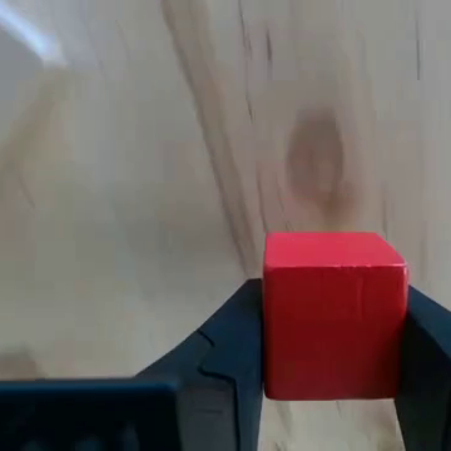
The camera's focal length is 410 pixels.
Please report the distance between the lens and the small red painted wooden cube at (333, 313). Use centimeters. about 8.2 centimeters
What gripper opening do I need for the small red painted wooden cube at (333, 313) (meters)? about 0.029 meters
